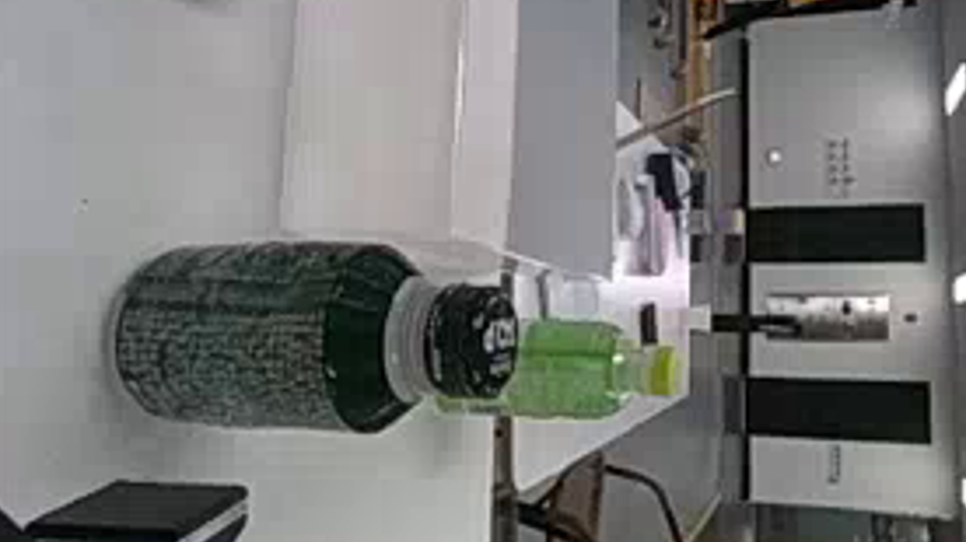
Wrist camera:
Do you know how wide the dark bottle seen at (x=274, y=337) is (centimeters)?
5.9 cm
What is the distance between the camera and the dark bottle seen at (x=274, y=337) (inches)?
9.3 in
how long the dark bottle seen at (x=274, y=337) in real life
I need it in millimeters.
136 mm
